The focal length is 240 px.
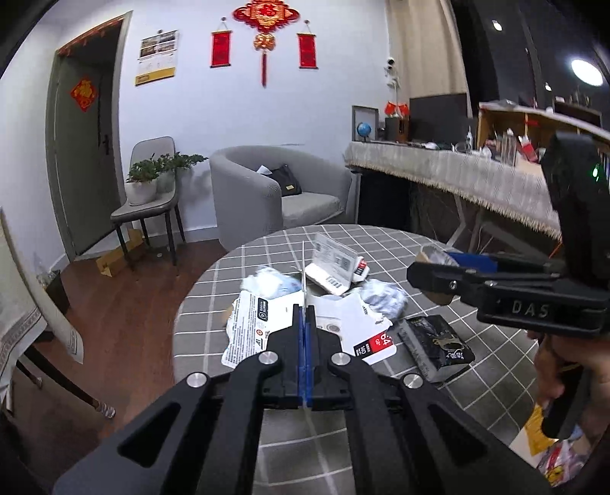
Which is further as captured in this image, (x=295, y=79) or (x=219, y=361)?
(x=295, y=79)

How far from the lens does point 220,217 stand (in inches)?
47.73

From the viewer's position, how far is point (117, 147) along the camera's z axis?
117.7cm

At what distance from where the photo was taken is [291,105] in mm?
1432

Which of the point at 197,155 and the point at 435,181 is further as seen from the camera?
the point at 197,155

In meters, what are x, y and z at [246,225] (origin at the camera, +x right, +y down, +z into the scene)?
(-0.260, -0.121, 1.052)

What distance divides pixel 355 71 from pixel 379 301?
6.273ft

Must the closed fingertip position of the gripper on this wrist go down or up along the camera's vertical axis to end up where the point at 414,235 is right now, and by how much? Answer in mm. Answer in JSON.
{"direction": "up", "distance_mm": 71}

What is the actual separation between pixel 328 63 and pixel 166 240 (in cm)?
183.4

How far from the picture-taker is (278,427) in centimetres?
13.7

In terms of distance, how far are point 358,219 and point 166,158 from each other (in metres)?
1.404

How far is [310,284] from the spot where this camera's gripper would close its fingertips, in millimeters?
177

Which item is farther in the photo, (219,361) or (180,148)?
(180,148)

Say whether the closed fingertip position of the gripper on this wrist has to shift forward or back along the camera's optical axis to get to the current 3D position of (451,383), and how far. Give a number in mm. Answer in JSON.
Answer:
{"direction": "forward", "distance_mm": 26}

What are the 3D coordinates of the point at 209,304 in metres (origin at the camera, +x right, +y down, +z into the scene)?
(-0.114, 0.063, 0.266)

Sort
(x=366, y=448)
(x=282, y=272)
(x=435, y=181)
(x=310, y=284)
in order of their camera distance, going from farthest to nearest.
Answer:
1. (x=435, y=181)
2. (x=282, y=272)
3. (x=310, y=284)
4. (x=366, y=448)

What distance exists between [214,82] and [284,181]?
90.3 centimetres

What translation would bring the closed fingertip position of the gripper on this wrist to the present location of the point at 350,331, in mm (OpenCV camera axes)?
(30, 14, 5)

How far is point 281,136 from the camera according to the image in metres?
1.520

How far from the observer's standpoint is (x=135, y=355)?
0.707 m

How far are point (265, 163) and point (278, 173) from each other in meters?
0.111

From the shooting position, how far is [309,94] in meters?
1.423

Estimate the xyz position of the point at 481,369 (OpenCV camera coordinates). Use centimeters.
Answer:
(17.8, 11.7, 16.0)

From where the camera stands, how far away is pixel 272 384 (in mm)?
71

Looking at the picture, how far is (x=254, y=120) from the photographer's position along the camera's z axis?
1.416 meters

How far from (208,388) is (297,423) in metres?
0.117

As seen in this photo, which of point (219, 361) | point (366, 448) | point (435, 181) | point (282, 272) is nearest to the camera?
point (366, 448)
